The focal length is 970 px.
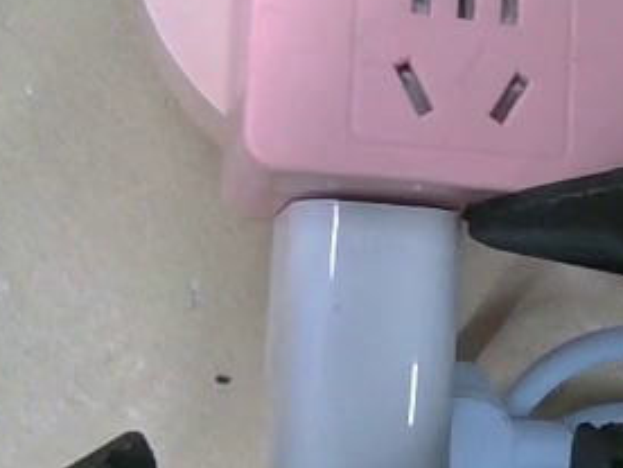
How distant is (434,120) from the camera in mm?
132

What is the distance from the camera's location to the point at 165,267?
0.234 metres

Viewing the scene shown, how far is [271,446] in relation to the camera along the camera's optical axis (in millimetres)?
146

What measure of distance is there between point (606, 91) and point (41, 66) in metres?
0.141

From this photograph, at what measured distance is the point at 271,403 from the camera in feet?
0.481

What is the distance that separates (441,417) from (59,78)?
0.132 m

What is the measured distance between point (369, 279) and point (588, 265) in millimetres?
32

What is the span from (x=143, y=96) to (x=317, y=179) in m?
0.108

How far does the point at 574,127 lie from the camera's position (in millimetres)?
134

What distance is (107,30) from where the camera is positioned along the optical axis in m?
0.230

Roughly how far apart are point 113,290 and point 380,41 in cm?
12.2

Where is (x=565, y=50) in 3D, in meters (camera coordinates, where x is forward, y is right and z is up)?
(0.135, 0.036, 0.026)

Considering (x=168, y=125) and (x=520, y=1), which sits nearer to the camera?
(x=520, y=1)

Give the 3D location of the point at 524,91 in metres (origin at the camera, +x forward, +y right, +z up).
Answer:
(0.134, 0.030, 0.020)

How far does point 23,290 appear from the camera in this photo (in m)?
0.234

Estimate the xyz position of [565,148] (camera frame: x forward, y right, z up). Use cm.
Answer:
(13.4, 3.6, 1.2)

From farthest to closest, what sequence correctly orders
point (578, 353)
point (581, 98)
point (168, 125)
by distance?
point (168, 125) > point (578, 353) > point (581, 98)

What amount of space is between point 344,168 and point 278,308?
2.7 centimetres

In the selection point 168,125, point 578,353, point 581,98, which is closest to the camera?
point 581,98

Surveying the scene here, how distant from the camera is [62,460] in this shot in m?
0.236

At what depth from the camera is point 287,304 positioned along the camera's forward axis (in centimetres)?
14.5
